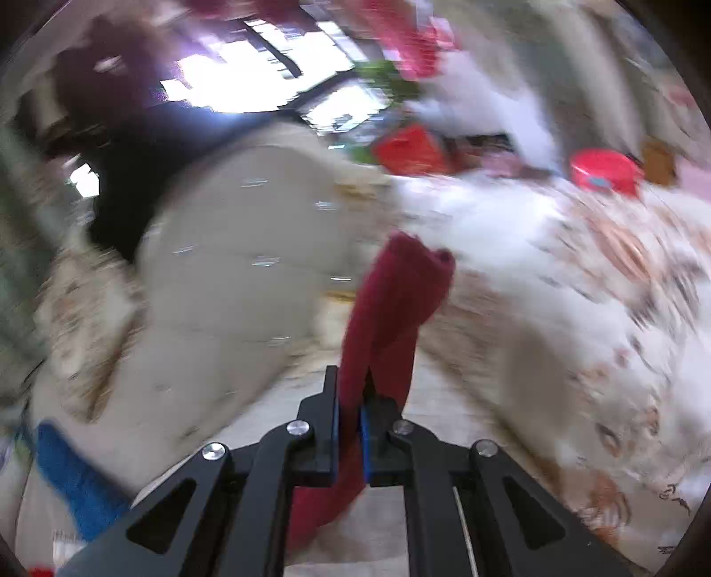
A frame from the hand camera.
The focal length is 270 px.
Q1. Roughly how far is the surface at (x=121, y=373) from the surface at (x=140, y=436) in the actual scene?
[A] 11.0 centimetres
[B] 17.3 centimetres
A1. [B]

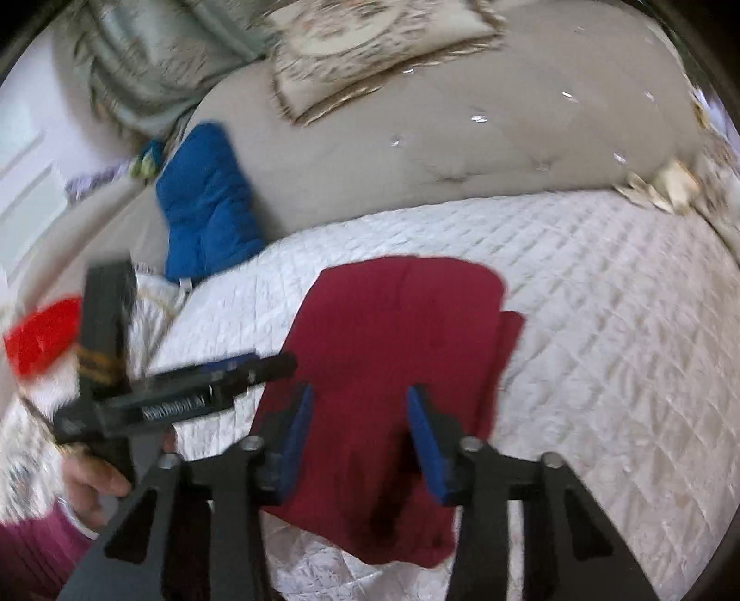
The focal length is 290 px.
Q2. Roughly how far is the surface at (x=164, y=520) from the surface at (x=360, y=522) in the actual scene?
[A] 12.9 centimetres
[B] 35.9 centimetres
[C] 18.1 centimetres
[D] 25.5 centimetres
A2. [A]

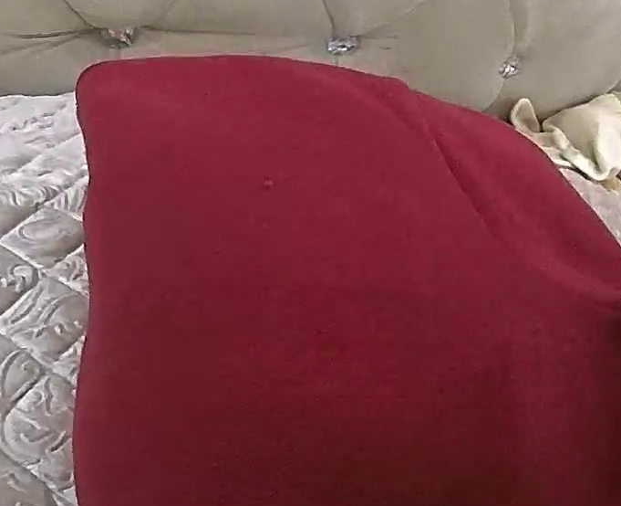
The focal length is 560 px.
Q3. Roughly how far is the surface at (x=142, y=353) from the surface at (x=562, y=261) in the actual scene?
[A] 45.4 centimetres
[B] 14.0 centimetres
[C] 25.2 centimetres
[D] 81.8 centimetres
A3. [B]

